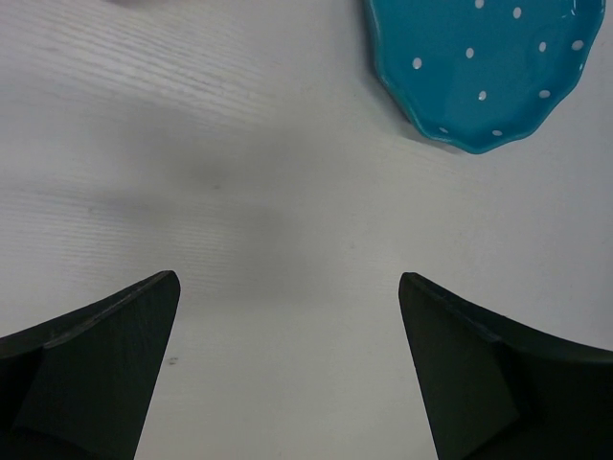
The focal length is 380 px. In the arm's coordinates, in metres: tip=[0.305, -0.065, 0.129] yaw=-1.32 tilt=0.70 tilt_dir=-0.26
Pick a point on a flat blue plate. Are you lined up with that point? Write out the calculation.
Flat blue plate: at (488, 67)
Where the gripper would land if lowered vertically: (231, 217)
Offset right in the picture ≈ 0.189 m
Offset up in the picture ≈ 0.099 m
Picture right, in the arm's axes = (cos(yaw), sin(yaw)) = (cos(-1.32), sin(-1.32)) = (0.248, -0.969)
Picture up, in the arm's axes = (-sin(yaw), cos(yaw)) = (0.969, 0.248)
Move = offset right × picture right + offset up × picture up = 0.189 × (0.248, -0.969) + 0.099 × (0.969, 0.248) = (0.143, -0.159) m
Goal = tip + move = (0.305, -0.065) + (0.143, -0.159) = (0.448, -0.224) m
Length of the move = √(0.143² + (-0.159)²) = 0.214 m
Lined up (within 0.02 m)? 0.214 ≥ 0.02, so no
